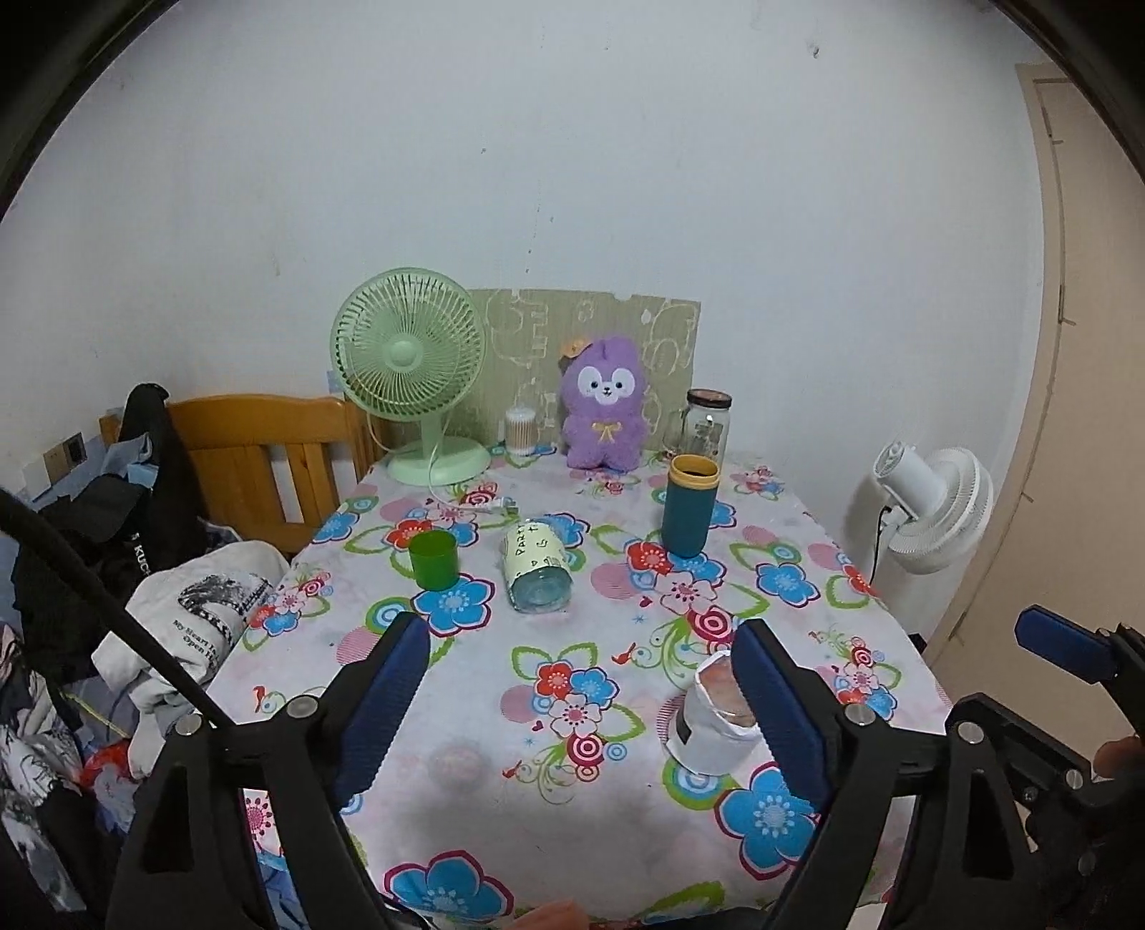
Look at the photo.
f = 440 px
Please provide the camera-relative position of the teal tumbler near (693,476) as an (x, y, z) triple in mm, using the convention x right, y down, z forward. -> (127, -26, 465)
Relative to the camera, what is the 3D location of the white fan? Give three values in mm along the axes x right, y down, z forward. -> (739, -9, 657)
With axes x right, y down, z forward, give the vector in mm that goes from the camera to the small green cup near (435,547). -> (-150, 51, 451)
